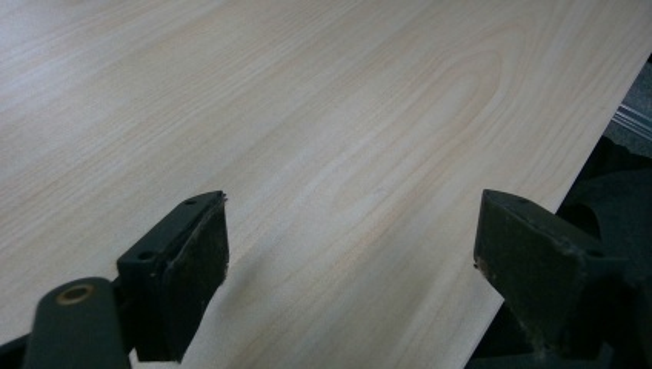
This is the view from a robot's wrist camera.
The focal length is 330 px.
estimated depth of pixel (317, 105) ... 15.1 cm.
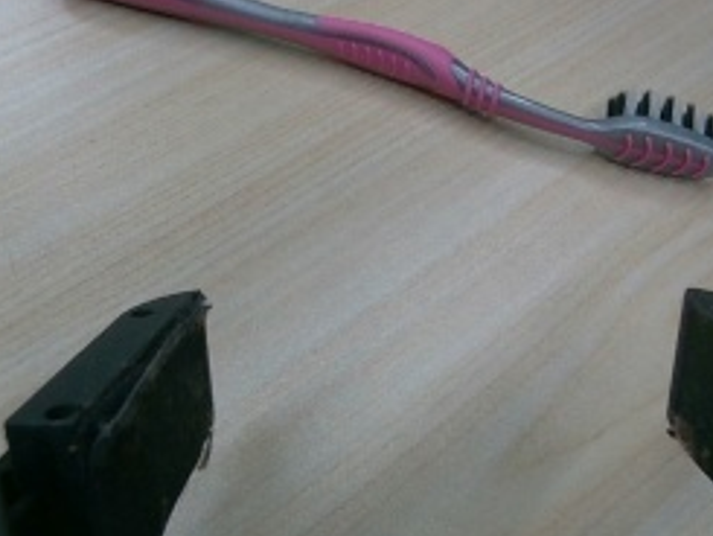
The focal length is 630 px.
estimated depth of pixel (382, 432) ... 12.1 cm.
